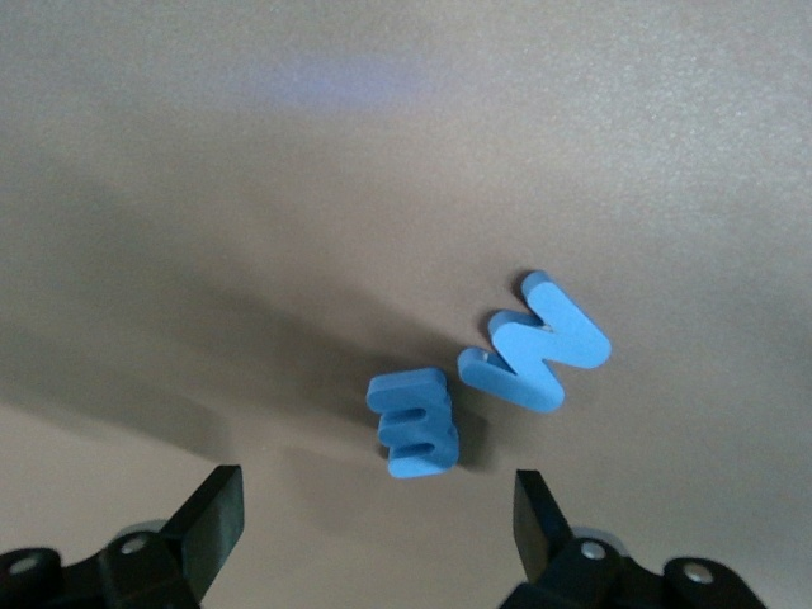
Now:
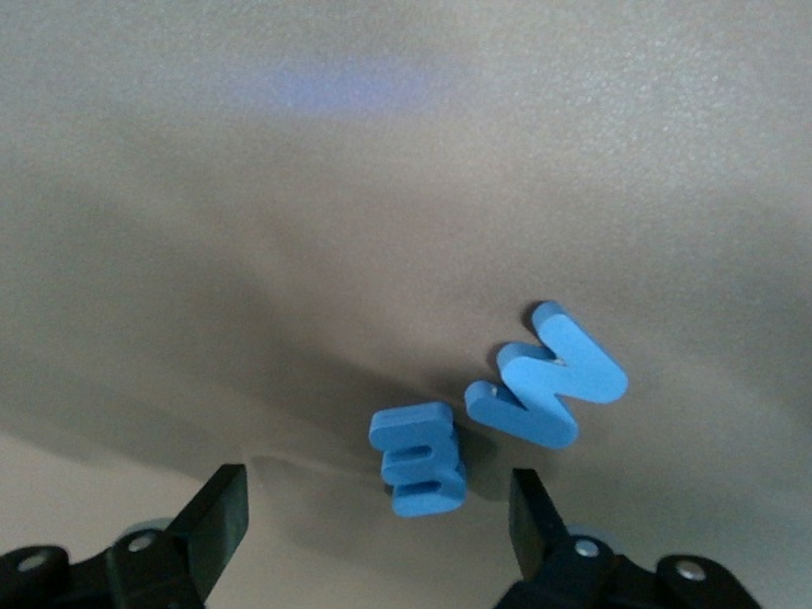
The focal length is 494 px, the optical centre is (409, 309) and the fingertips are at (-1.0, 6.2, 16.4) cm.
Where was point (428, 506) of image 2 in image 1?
[422, 468]
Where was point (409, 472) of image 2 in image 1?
[404, 434]
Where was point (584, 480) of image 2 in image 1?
[570, 446]
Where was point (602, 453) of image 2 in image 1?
[586, 419]
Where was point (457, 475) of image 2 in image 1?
[450, 437]
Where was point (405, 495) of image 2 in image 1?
[400, 457]
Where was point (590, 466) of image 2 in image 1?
[576, 431]
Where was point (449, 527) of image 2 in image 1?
[443, 490]
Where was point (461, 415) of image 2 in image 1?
[454, 380]
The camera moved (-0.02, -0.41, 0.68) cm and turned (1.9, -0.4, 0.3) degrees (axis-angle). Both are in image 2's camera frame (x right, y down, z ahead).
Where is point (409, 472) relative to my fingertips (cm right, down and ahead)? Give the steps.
Match in image 1: (404, 434)
Lens distortion: small
Without the rotation = (404, 434) rotated by (-1.9, 0.4, -0.3) degrees = (408, 452)
Disparity in y = 452 - 472 = -20 px
Pixels from centre = 452 - 309 = 143 px
Depth = (focal length · move down - pixels from centre · move ahead) / disparity = (494 · (-0.41) - 143 · 0.68) / (-20) = (-202.54 - 97.24) / (-20) = -299.78 / (-20) = 15.0 cm
Right of the camera = (x - centre x) · depth / focal length = (409 - 409) · 15.0 / 494 = 0.0 cm
Down from the camera = (y - centre y) · depth / focal length = (472 - 309) · 15.0 / 494 = 4.9 cm
Offset = (right, down, depth) - fingertips = (0.0, 4.9, 15.0) - (-1.0, 6.2, 16.4) = (1.0, -1.3, -1.4) cm
If I closed now, would that point be between the fingertips? maybe
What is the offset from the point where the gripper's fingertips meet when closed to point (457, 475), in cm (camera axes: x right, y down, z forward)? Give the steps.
Match in image 1: (450, 437)
Lens distortion: small
Without the rotation = (450, 437) rotated by (-1.9, 0.4, -0.3) degrees = (455, 454)
Disparity in y = 454 - 475 = -21 px
Pixels from centre = 454 - 309 = 145 px
Depth = (focal length · move down - pixels from centre · move ahead) / disparity = (494 · (-0.41) - 145 · 0.68) / (-21) = (-202.54 - 98.6) / (-21) = -301.14 / (-21) = 14.3 cm
Right of the camera = (x - centre x) · depth / focal length = (457 - 409) · 14.3 / 494 = 1.4 cm
Down from the camera = (y - centre y) · depth / focal length = (475 - 309) · 14.3 / 494 = 4.8 cm
Offset = (right, down, depth) - fingertips = (1.4, 4.8, 14.3) - (-1.0, 6.2, 16.4) = (2.4, -1.4, -2.1) cm
If I closed now, would that point be between the fingertips? maybe
